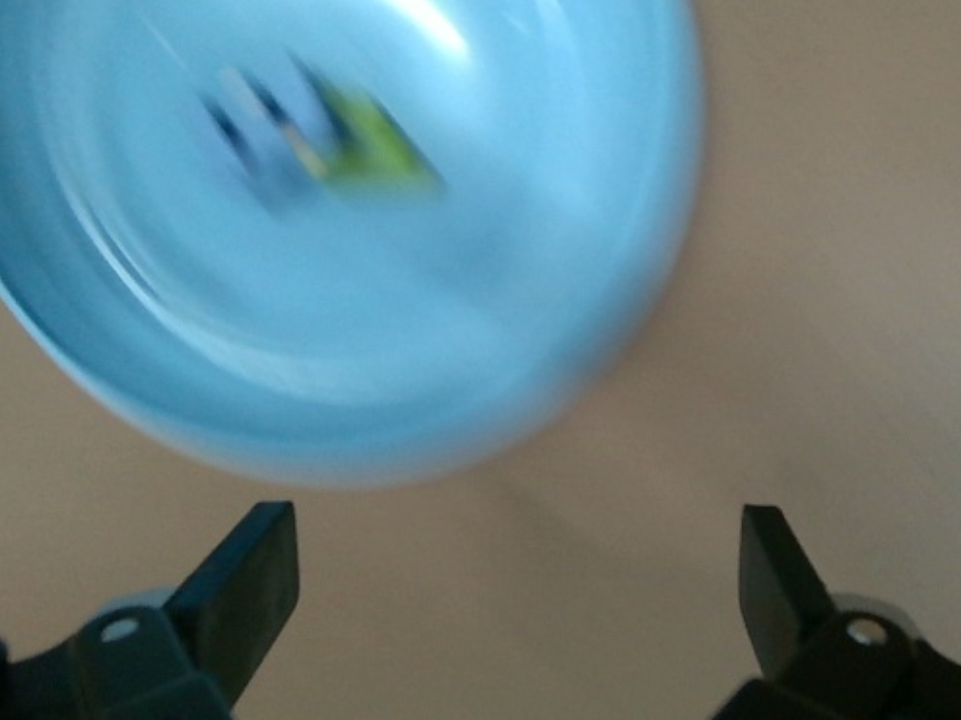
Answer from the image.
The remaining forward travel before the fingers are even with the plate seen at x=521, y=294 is 4.9 cm.
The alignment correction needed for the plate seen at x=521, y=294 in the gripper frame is 0.2 cm left and 4.9 cm up.
